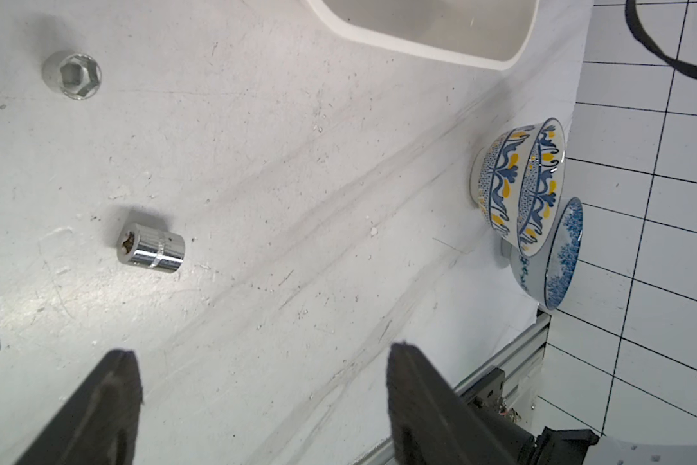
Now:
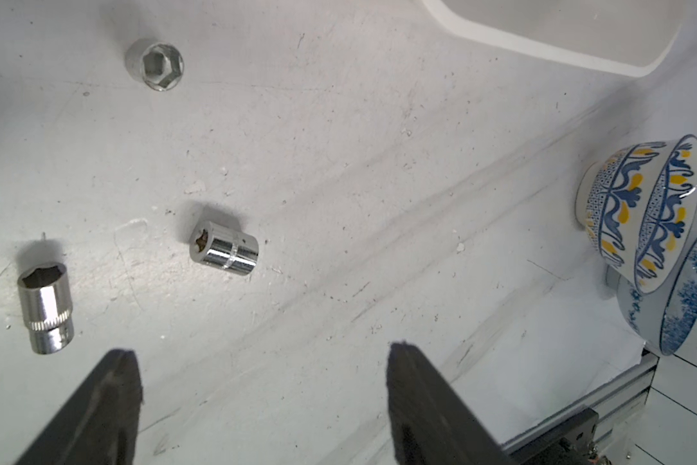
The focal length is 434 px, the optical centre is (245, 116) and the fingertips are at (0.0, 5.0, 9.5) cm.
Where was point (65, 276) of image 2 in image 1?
out of view
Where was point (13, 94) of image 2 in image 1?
out of view
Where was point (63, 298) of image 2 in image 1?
out of view
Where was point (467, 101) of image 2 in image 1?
[370, 98]
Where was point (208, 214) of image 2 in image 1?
[133, 217]
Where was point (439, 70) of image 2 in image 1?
[343, 71]
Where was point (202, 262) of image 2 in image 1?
[130, 263]
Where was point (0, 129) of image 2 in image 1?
out of view
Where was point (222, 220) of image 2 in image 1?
[149, 222]
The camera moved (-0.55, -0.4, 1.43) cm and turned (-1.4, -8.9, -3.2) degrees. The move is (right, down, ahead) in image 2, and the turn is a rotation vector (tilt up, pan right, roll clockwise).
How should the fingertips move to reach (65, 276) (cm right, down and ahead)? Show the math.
Same point in image 1: out of view, so can't triangulate
Estimated depth ≈ 15.4 cm
Right of the camera ≈ -6.4 cm
Down from the camera ≈ 5.3 cm
Offset = (right, down, depth) - fingertips = (-6.4, 5.3, 15.4) - (0.0, 5.0, 9.5) = (-6.4, 0.3, 5.9) cm
Between the fingers? no
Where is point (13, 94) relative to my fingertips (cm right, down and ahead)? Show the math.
Same point in image 1: out of view, so can't triangulate
Estimated depth ≈ 14.1 cm
Right of the camera = (x - centre x) × depth / focal length = (13 - 245) × 14.1 / 434 = -7.5 cm
Down from the camera = (y - centre y) × depth / focal length = (94 - 116) × 14.1 / 434 = -0.7 cm
Offset = (right, down, depth) - fingertips = (-7.5, -0.7, 14.1) - (0.0, 5.0, 9.5) = (-7.5, -5.7, 4.6) cm
Between the fingers? no
